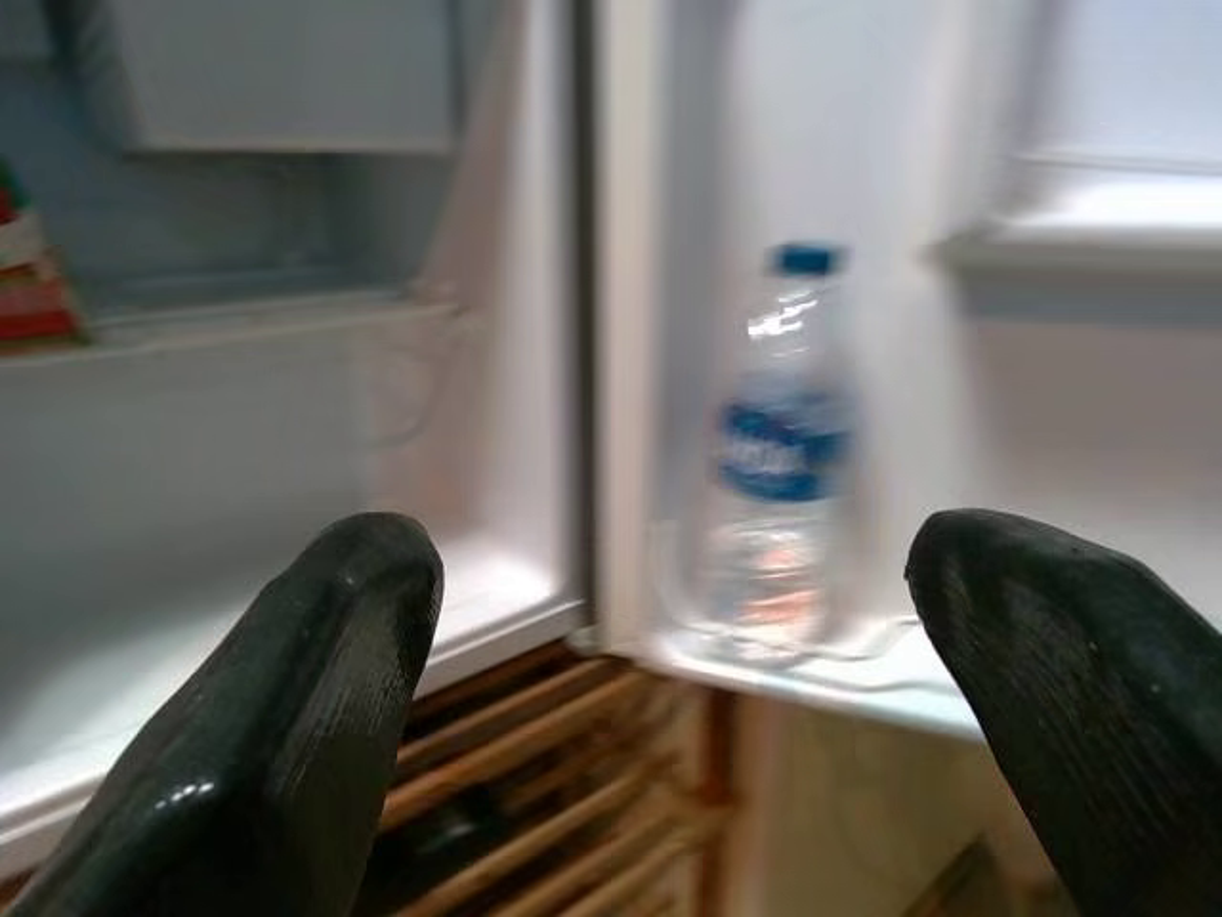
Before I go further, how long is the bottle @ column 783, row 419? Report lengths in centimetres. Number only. 20.9
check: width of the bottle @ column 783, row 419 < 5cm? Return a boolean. False
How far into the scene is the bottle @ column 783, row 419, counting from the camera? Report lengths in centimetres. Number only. 36.3
